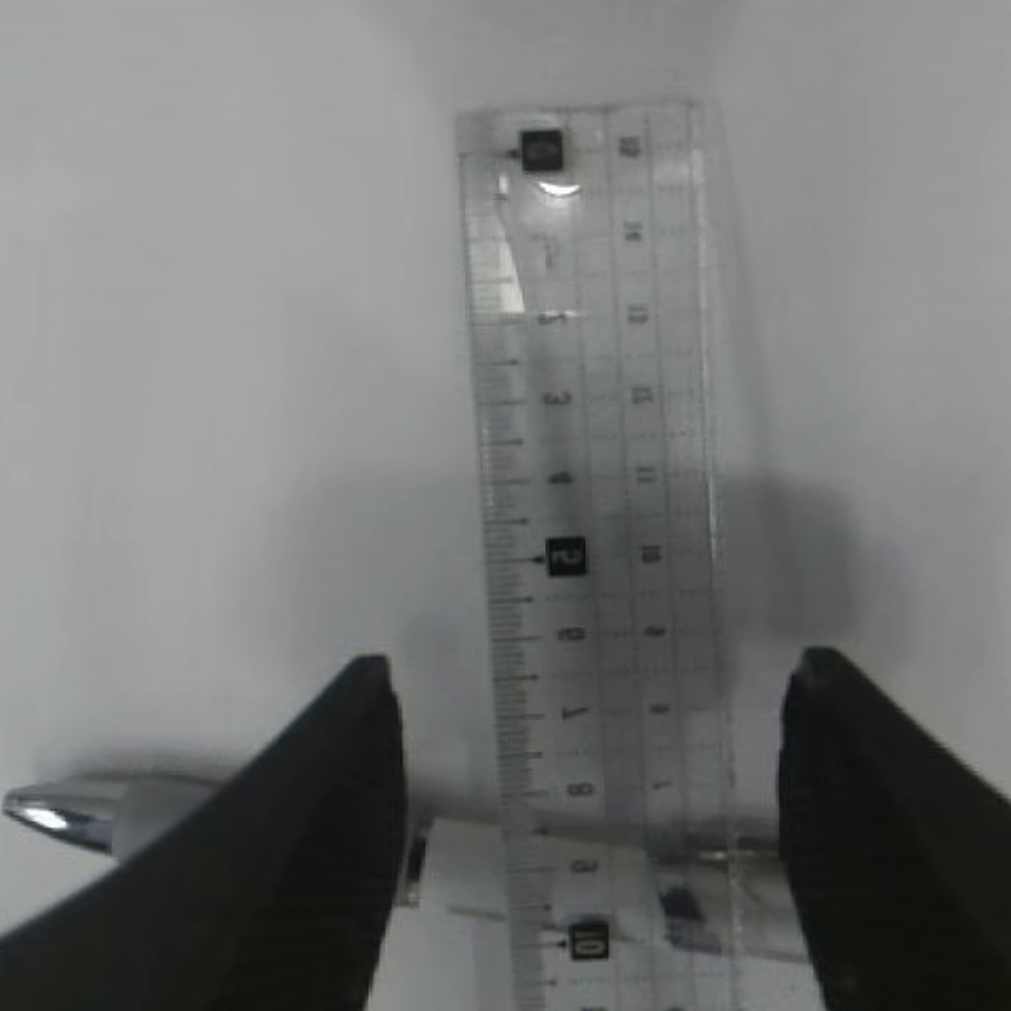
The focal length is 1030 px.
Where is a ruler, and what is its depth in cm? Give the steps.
Pixel: (580, 199)
Endpoints: (488, 568), (717, 555)
Span in the image = √((717 - 488)² + (568 - 555)²) = 229 px
Physical span ≈ 2.9 cm
Depth = focal length · physical span / span in the image = 1030 · 2.9 / 229 = 13.0 cm
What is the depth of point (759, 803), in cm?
14.2
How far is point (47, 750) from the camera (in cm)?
14.2
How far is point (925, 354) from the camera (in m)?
0.13
